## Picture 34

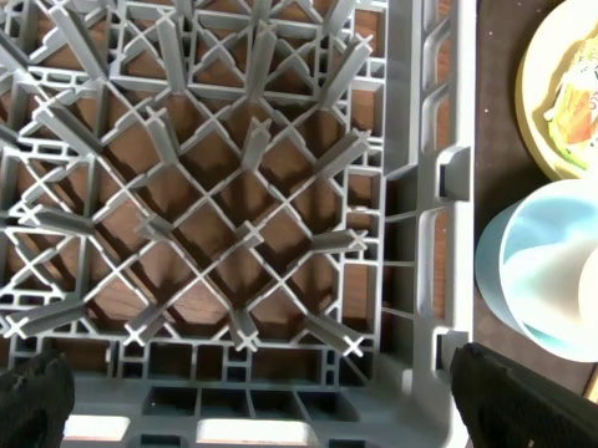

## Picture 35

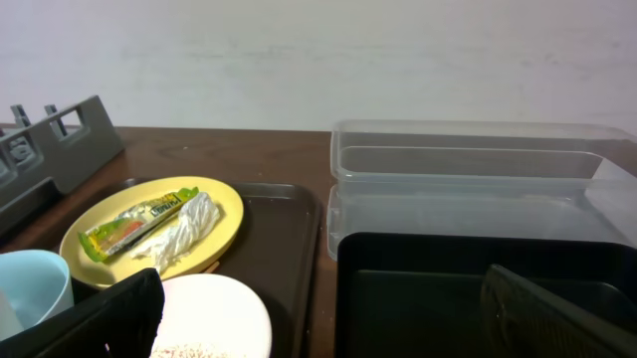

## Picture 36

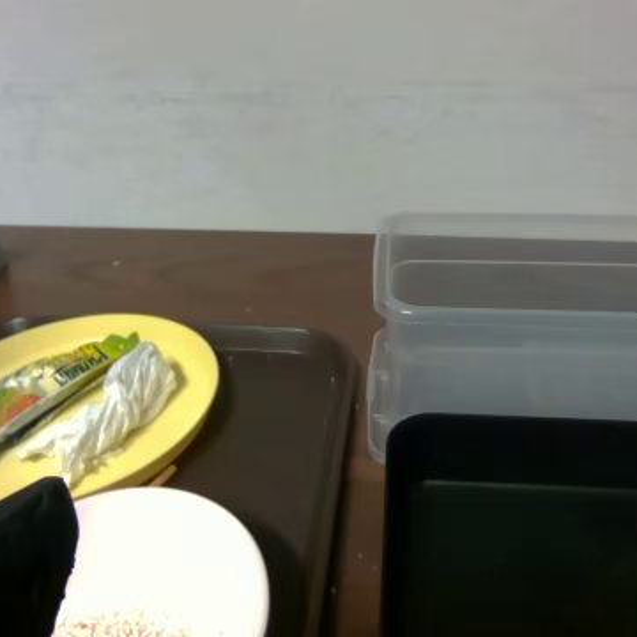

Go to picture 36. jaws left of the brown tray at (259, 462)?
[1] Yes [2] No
[2]
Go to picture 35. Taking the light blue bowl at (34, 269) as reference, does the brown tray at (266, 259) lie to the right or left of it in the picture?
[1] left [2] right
[2]
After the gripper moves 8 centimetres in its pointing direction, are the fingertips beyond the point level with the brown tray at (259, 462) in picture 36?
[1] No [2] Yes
[1]
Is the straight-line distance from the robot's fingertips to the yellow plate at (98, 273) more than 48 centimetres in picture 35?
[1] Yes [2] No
[2]
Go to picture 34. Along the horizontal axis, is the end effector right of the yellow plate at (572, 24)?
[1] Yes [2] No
[2]
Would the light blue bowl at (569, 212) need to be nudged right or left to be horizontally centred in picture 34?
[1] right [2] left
[2]
